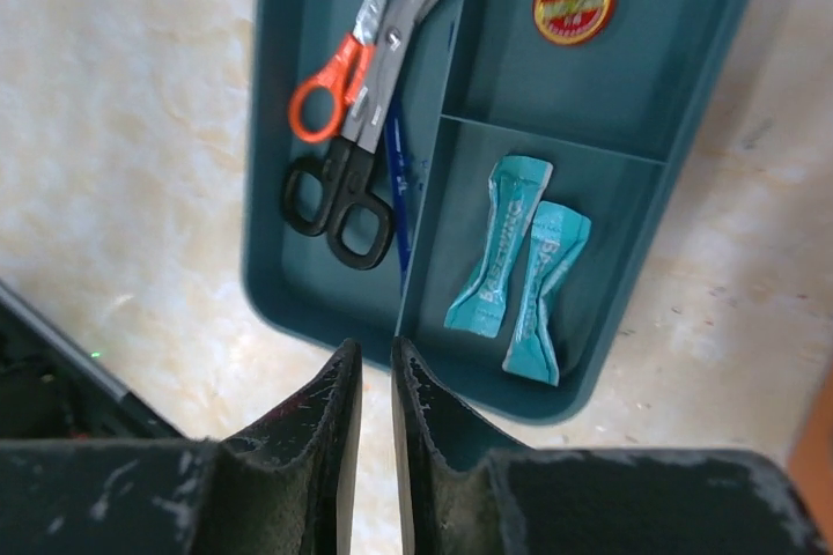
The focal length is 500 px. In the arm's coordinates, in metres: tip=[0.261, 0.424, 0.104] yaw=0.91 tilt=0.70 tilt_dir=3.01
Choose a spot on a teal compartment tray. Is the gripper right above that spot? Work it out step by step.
Teal compartment tray: pixel (592, 106)
Spot straight below the gripper: (450, 282)
Gap right in the image ~ 0.050 m
Gap up in the image ~ 0.072 m
Image right, in the arm's axes = (cos(yaw), sin(yaw)) = (cos(0.91), sin(0.91)) = (0.614, 0.790)
Image up, in the arm's axes = (-sin(yaw), cos(yaw)) = (-0.790, 0.614)
Move = gap right * image right + gap up * image up = 0.050 * (0.614, 0.790) + 0.072 * (-0.790, 0.614) = (-0.026, 0.084) m
New position = tip + move = (0.261, 0.424) + (-0.026, 0.084) = (0.235, 0.508) m
Distance to move = sqrt((-0.026)**2 + 0.084**2) = 0.088 m
Lined up (within 0.02 m)? 0.088 >= 0.02, so no
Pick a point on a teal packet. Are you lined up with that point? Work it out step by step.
Teal packet: pixel (521, 172)
Spot straight below the gripper: (450, 282)
Gap right in the image ~ 0.028 m
Gap up in the image ~ 0.048 m
Image right, in the arm's axes = (cos(yaw), sin(yaw)) = (cos(0.91), sin(0.91)) = (0.614, 0.790)
Image up, in the arm's axes = (-sin(yaw), cos(yaw)) = (-0.790, 0.614)
Move = gap right * image right + gap up * image up = 0.028 * (0.614, 0.790) + 0.048 * (-0.790, 0.614) = (-0.021, 0.052) m
New position = tip + move = (0.261, 0.424) + (-0.021, 0.052) = (0.240, 0.476) m
Distance to move = sqrt((-0.021)**2 + 0.052**2) = 0.056 m
Lined up (within 0.02 m)? 0.056 >= 0.02, so no
